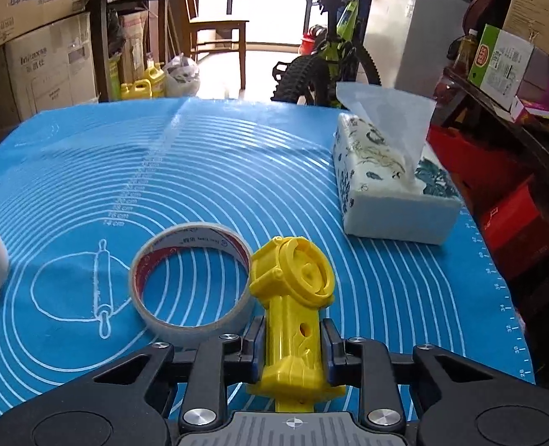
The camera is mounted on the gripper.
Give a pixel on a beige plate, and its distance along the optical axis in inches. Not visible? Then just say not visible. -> not visible
Locate a blue mat with one point. Not visible? Then just say not visible. -> (233, 161)
